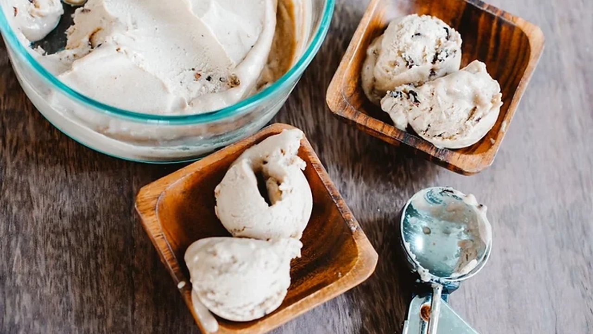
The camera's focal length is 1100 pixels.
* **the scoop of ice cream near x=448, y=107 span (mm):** 63
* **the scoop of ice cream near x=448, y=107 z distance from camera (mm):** 593
